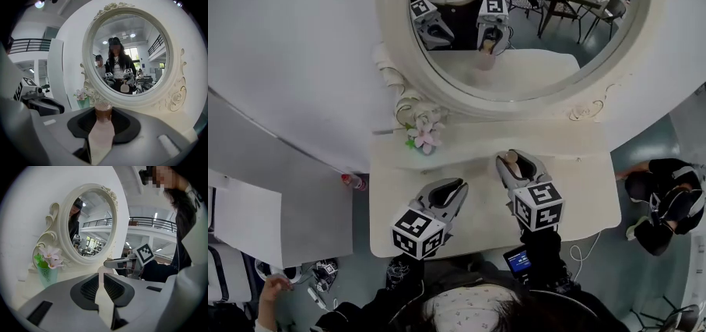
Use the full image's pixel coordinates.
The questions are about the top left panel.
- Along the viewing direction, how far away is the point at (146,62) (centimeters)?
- It's about 384.6 cm away.
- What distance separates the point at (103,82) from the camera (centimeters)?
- 28.7 cm or so.
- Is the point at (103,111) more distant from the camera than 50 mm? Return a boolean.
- True
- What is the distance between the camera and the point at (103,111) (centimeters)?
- Depth: 8.6 cm.
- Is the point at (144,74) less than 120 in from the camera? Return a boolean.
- False
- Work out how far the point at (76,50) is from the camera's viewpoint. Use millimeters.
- 379 mm.
